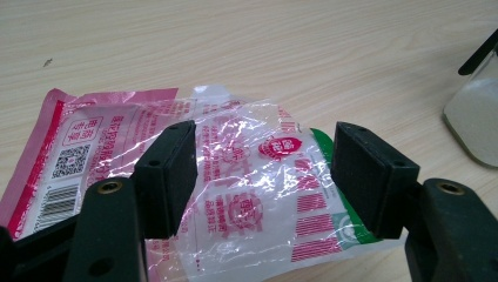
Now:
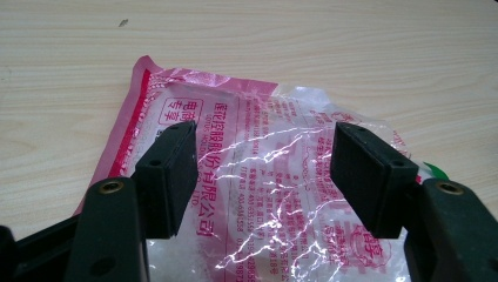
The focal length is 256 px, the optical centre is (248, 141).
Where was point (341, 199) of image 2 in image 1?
[227, 177]
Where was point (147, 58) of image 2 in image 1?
[56, 90]
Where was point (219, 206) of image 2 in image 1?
hidden
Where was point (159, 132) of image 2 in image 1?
[62, 152]
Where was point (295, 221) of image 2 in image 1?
hidden
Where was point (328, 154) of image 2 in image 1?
[216, 141]
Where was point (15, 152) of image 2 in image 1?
out of view
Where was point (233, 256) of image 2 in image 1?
hidden
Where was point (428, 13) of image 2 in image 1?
out of view
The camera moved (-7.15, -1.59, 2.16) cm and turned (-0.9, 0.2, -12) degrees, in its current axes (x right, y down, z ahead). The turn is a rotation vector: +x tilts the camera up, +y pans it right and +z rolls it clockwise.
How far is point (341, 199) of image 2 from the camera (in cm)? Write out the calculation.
In image 1: (227, 177)
Lens distortion: small
Corrected for the turn = (227, 177) rotated by (0.9, -0.2, 12) degrees = (220, 168)
Parallax in x = 220 - 341 = -121 px
Pixels from centre = 220 - 248 = -28 px
Depth = (focal length * move right - pixels from centre * move ahead) / parallax = (256 * (-7.15) - (-28) * 2.16) / (-121) = (-1830.4 - (-60.48)) / (-121) = -1769.92 / (-121) = 14.6 cm
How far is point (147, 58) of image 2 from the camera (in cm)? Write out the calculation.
In image 1: (56, 90)
Lens distortion: small
Corrected for the turn = (56, 90) rotated by (0.9, -0.2, 12) degrees = (69, 46)
Parallax in x = 69 - 147 = -78 px
Pixels from centre = 69 - 248 = -179 px
Depth = (focal length * move right - pixels from centre * move ahead) / parallax = (256 * (-7.15) - (-179) * 2.16) / (-78) = (-1830.4 - (-386.64)) / (-78) = -1443.76 / (-78) = 18.5 cm
